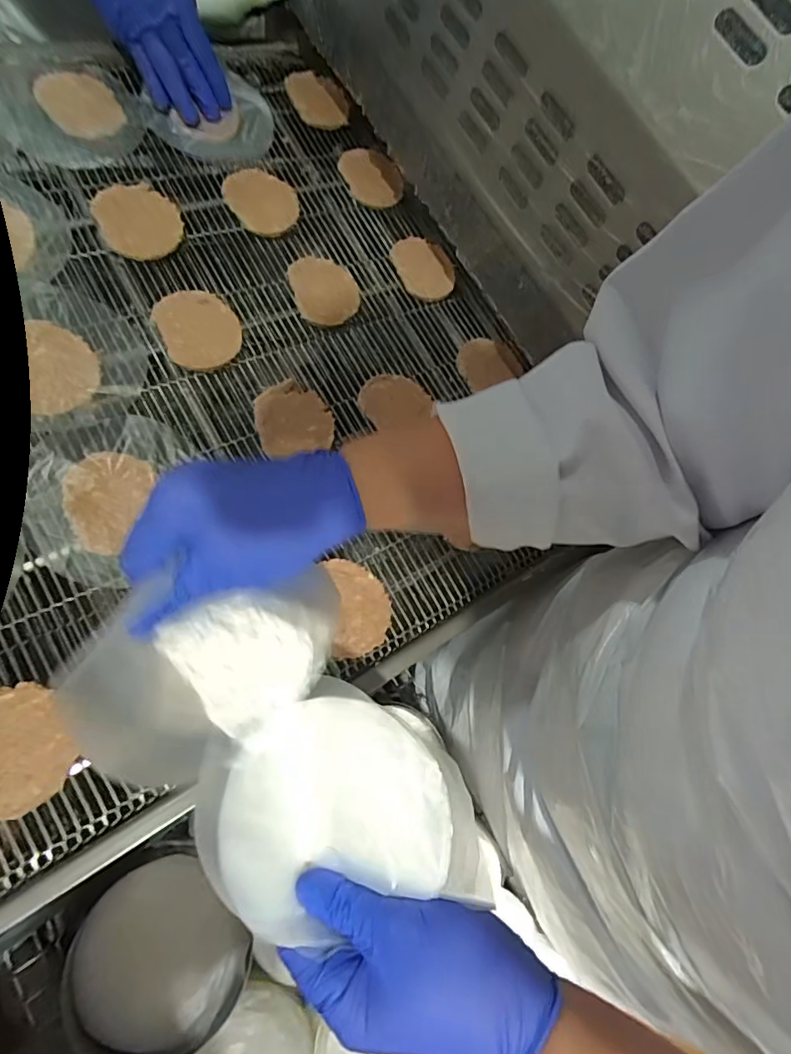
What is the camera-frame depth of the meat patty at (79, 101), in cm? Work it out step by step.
Edges: (39, 106), (121, 106)
Physical size across the line of sight ≈ 7.2 cm
Apparent size = 121 − 39 = 82 px
Focal length ≈ 510 px
Depth = focal length × physical size ÷ apparent size = 510 × 7.2 ÷ 82 = 44.8 cm
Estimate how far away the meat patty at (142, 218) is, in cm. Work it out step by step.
Edges: (95, 222), (184, 222)
Physical size across the line of sight ≈ 7.4 cm
Apparent size = 184 − 95 = 89 px
Depth = focal length × physical size ÷ apparent size = 510 × 7.4 ÷ 89 = 42.4 cm
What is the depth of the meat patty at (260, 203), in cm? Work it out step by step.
Edges: (224, 202), (299, 202)
Physical size across the line of sight ≈ 7.0 cm
Apparent size = 299 − 224 = 75 px
Depth = focal length × physical size ÷ apparent size = 510 × 7.0 ÷ 75 = 47.6 cm
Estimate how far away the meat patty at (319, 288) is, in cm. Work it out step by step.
Edges: (291, 290), (360, 290)
Physical size across the line of sight ≈ 6.3 cm
Apparent size = 360 − 291 = 69 px
Depth = focal length × physical size ÷ apparent size = 510 × 6.3 ÷ 69 = 46.6 cm
